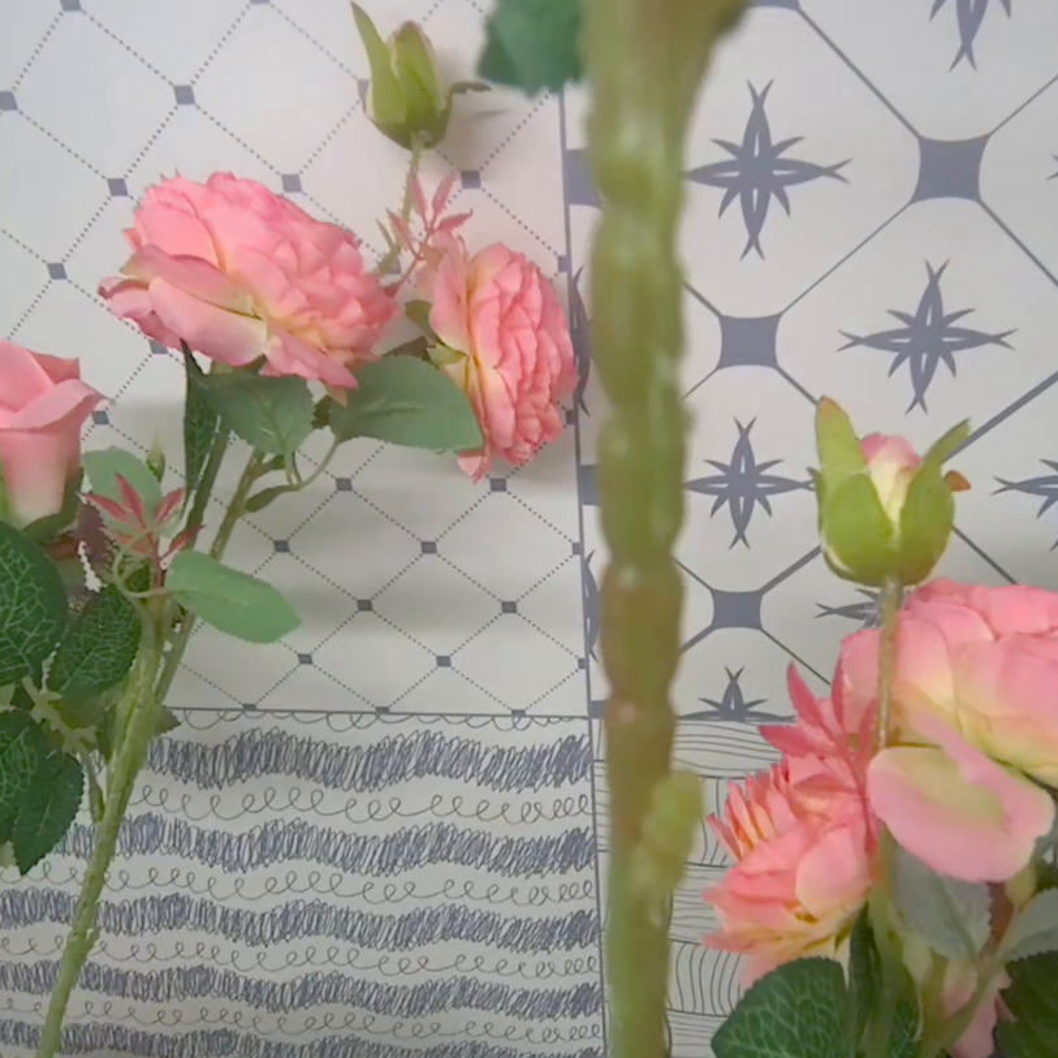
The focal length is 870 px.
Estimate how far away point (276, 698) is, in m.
0.437
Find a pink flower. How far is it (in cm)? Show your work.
Location: (249, 283)
Opposite edges: (217, 363), (292, 203)
Size in pixels = √((292 - 217)² + (363 - 203)²) = 177 px
Real size ≈ 4.4 cm
Distance from the camera = focal length × real size / size in pixels = 870 × 4.4 / 177 = 21.6 cm
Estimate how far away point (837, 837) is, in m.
0.181
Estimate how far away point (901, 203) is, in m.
0.318
